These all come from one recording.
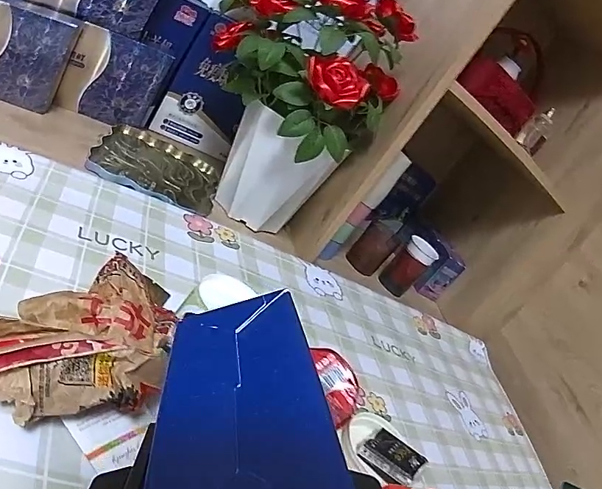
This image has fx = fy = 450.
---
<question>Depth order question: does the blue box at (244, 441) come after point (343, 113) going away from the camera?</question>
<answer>no</answer>
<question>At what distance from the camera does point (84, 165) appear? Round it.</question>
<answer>~59 centimetres</answer>
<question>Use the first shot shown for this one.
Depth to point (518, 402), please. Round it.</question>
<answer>~85 centimetres</answer>
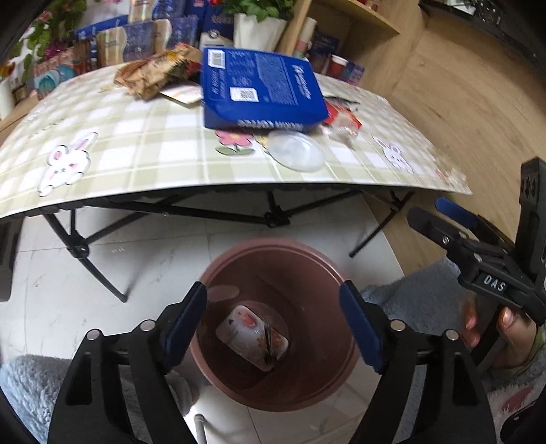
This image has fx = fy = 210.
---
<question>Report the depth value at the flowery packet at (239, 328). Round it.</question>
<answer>~47 centimetres</answer>
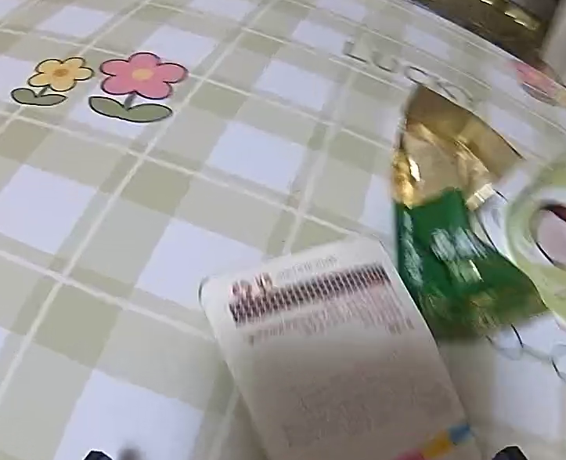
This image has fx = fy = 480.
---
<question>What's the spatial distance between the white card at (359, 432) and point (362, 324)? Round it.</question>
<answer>~3 centimetres</answer>
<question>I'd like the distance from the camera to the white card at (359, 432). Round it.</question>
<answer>~12 centimetres</answer>
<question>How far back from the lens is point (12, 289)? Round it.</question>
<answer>~14 centimetres</answer>
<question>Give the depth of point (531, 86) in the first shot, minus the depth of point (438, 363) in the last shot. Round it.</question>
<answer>82 centimetres</answer>
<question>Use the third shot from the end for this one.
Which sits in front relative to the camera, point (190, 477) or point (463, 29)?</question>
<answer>point (190, 477)</answer>
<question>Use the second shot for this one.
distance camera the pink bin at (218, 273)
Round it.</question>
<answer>~29 centimetres</answer>
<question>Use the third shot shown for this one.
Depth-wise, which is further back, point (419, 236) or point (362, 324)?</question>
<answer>point (419, 236)</answer>
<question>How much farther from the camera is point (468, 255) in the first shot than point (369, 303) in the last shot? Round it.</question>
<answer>84 centimetres</answer>
